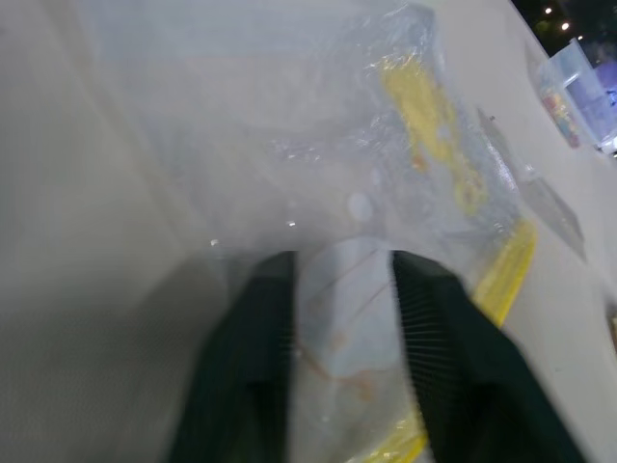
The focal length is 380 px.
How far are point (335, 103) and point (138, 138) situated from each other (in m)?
0.08

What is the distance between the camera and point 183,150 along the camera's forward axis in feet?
0.32

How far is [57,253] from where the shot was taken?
7.3cm

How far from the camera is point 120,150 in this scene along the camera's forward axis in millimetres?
86

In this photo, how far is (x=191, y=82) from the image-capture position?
0.10 metres

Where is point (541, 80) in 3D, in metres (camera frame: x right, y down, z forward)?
(0.256, -0.166, 0.406)

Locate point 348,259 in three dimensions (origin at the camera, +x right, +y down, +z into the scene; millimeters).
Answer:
(15, 9, 134)

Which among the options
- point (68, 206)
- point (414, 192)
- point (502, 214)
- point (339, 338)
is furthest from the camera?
point (502, 214)

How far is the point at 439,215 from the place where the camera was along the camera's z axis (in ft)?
0.54

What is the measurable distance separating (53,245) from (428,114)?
0.568 feet

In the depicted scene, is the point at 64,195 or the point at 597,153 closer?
the point at 64,195

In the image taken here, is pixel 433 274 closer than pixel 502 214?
Yes

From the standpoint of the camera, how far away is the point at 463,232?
6.83 inches

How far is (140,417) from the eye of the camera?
0.239ft

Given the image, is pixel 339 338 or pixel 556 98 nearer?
pixel 339 338

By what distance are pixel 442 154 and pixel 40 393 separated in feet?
0.59

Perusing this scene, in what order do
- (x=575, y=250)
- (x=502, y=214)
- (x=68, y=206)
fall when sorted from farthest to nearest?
(x=575, y=250) > (x=502, y=214) > (x=68, y=206)

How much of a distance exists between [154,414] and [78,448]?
0.043 feet

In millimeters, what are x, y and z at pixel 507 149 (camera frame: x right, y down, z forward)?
(135, -57, 252)

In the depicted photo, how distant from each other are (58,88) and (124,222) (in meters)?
0.03

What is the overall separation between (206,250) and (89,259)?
2.6 centimetres

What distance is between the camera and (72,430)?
6.6 centimetres

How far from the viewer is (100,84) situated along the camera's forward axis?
8.9 centimetres
